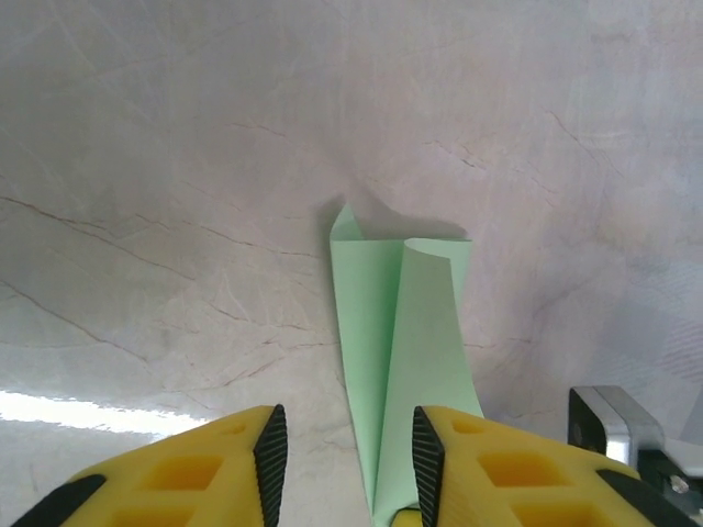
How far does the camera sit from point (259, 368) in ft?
0.486

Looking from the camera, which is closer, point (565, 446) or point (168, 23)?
point (565, 446)

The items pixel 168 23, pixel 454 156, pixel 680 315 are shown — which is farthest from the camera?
pixel 680 315

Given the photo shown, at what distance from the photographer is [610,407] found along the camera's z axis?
0.188 m

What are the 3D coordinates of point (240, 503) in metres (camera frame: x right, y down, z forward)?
(-0.014, 0.033, 0.058)

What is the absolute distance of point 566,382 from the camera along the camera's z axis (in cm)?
30.1

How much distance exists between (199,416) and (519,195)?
0.172 meters

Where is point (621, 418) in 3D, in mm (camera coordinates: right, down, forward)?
(116, 65, 180)

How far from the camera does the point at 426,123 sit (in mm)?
164

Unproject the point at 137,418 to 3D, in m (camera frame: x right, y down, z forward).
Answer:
(-0.062, 0.046, 0.127)

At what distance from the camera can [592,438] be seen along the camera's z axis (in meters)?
0.189

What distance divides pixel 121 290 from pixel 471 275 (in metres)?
0.150

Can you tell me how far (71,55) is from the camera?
0.096m

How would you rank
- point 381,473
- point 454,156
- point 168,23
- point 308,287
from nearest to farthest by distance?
point 168,23
point 308,287
point 454,156
point 381,473

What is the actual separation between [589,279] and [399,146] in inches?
7.57

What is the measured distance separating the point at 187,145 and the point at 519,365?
221 mm

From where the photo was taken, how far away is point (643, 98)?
259 mm

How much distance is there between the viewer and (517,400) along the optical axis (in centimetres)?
26.5

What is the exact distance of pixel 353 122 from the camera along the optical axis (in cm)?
14.5

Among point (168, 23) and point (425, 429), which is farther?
point (168, 23)

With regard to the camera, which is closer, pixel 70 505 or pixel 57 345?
pixel 70 505

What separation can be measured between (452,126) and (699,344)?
508 mm

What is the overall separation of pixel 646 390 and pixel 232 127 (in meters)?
0.472
